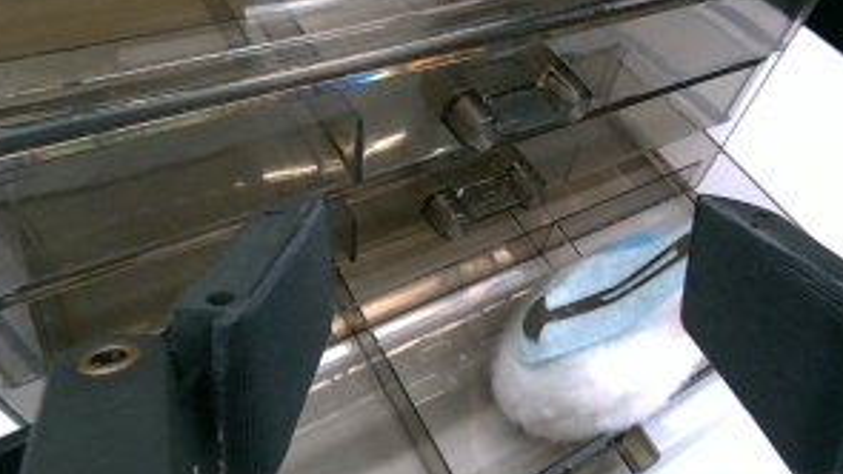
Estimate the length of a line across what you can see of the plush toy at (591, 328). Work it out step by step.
True size ≈ 4.4 cm
Opposite edges: (584, 258), (602, 432)
Apparent size = √((602 − 584)² + (432 − 258)²) = 175 px
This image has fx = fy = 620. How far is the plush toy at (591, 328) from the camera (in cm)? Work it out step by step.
Depth = focal length × true size ÷ apparent size = 620 × 4.4 ÷ 175 = 15.6 cm
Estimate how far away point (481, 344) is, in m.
0.20
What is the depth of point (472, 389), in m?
0.18
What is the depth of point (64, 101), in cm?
9.4
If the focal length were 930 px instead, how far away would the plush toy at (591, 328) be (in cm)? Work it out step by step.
Depth = focal length × true size ÷ apparent size = 930 × 4.4 ÷ 175 = 23.4 cm
